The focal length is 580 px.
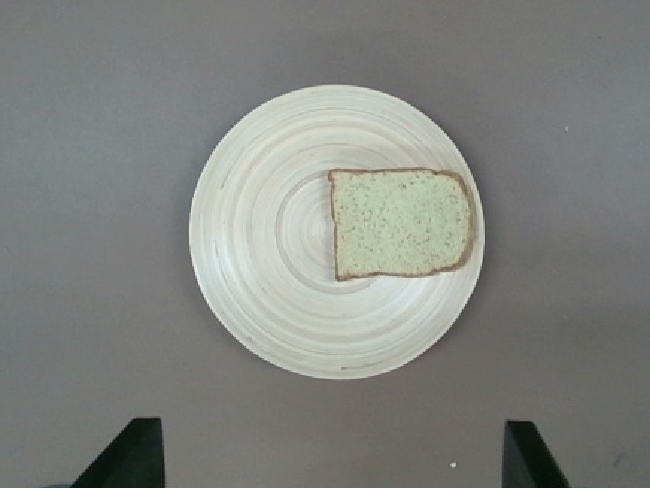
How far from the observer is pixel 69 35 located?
627 millimetres

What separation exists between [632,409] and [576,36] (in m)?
0.416

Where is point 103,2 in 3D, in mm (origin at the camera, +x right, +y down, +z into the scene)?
(-232, -255, 621)

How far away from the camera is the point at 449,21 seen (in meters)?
0.600

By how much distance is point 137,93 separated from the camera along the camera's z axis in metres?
0.629

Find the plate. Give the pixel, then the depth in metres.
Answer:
(263,246), 0.620 metres

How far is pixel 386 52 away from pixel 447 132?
0.348 ft

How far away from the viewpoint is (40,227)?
649 millimetres

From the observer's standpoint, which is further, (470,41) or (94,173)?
(94,173)

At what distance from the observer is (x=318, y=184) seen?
2.013 ft

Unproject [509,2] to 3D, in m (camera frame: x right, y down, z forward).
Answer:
(0.195, -0.256, 0.593)

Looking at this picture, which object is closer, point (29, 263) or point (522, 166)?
point (522, 166)

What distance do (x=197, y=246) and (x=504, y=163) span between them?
336mm

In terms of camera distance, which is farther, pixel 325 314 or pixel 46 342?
pixel 46 342

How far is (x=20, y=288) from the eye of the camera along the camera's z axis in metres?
0.657

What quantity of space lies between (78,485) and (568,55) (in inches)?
24.31

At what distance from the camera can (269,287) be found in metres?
0.621

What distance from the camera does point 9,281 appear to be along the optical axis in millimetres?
657
